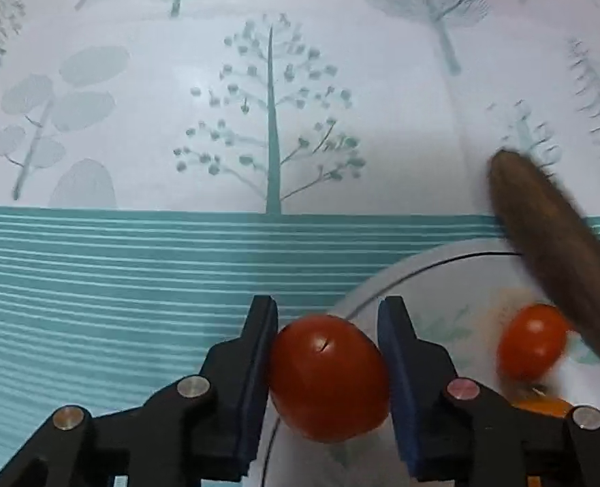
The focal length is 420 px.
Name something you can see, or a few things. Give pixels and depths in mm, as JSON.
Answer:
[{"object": "tomato", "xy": [327, 378], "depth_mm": 102}]

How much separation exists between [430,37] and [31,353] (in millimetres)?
261

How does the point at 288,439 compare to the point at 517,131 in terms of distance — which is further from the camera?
the point at 517,131

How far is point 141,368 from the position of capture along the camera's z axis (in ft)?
0.47

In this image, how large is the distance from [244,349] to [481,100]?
178 millimetres

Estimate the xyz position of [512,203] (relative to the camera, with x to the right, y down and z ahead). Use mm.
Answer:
(85, -15, 153)

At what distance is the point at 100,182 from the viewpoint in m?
0.17

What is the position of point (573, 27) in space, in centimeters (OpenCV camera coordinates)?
(20.7, -15.9, 23.6)

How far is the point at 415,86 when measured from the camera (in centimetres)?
20.0

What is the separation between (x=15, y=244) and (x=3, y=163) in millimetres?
50

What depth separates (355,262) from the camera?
0.16 meters

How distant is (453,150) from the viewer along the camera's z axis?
0.18m

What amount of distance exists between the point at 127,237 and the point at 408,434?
5.24 inches

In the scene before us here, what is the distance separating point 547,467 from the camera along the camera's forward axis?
0.214ft

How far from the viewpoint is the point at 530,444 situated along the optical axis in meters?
0.07

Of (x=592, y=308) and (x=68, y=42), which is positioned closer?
(x=592, y=308)

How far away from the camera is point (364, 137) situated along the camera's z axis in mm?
186

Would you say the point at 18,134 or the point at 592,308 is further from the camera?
the point at 18,134
